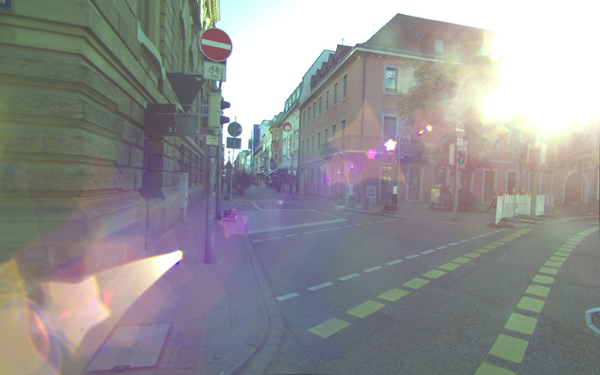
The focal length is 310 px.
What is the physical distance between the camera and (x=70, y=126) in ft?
11.5

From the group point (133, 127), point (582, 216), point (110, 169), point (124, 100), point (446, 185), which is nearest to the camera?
point (110, 169)

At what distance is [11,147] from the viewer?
3228 mm

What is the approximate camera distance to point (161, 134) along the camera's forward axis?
19.5 feet

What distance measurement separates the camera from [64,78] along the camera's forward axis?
3.37 meters

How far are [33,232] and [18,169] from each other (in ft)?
2.16

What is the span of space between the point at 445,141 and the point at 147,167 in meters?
13.1

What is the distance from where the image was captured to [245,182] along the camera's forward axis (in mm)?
31810

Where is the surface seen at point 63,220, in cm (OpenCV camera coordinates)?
(-263, 33, 338)

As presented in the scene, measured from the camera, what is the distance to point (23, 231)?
3.26 metres

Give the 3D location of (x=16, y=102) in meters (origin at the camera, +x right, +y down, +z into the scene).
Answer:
(-3.02, -0.89, 3.25)

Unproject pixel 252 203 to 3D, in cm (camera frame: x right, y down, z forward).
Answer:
(-330, 88, 2017)

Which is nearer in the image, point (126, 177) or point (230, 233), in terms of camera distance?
point (126, 177)

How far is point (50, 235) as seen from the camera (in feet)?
11.0

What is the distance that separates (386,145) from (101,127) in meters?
22.1

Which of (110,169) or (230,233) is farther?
(230,233)

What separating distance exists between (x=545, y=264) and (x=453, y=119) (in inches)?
430

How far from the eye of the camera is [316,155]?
33135 millimetres

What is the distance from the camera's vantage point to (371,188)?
23.4 meters

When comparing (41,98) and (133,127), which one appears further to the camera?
(133,127)

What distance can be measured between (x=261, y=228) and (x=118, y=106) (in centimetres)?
601

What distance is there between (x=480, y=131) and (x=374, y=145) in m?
9.63

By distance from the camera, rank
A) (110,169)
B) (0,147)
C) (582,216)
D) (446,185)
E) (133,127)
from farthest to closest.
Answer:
(446,185) → (582,216) → (133,127) → (110,169) → (0,147)
